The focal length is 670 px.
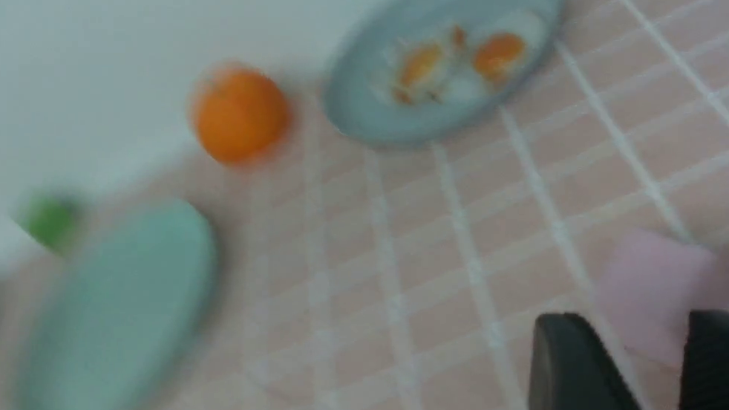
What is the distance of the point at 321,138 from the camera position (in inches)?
19.78

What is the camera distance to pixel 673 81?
0.358 m

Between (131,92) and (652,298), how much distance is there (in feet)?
1.605

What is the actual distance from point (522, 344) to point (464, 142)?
0.497 ft

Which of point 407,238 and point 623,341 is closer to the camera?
point 623,341

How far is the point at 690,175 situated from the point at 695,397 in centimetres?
23.3

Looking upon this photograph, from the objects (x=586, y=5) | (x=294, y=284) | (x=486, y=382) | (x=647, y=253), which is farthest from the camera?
(x=586, y=5)

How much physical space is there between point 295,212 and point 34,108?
30.1 cm

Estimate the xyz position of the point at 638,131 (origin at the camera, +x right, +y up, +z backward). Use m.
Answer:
(0.141, 0.038, -0.347)

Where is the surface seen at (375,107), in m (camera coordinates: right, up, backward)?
(0.008, 0.071, -0.487)

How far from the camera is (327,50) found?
0.580 metres

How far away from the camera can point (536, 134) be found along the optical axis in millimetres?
385

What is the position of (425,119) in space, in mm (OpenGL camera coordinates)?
(40, 57, -445)

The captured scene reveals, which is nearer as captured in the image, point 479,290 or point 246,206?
point 479,290

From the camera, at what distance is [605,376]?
0.091 m

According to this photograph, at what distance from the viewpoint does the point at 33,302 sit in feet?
1.894

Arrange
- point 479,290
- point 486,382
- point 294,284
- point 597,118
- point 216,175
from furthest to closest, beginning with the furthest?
point 216,175
point 294,284
point 597,118
point 479,290
point 486,382

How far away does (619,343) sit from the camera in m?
0.278

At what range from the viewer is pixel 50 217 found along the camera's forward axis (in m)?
0.631

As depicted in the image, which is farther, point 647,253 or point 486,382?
point 486,382

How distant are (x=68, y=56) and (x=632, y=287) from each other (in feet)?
1.645

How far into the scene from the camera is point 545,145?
37.5 cm

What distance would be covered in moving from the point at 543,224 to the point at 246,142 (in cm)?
26.6
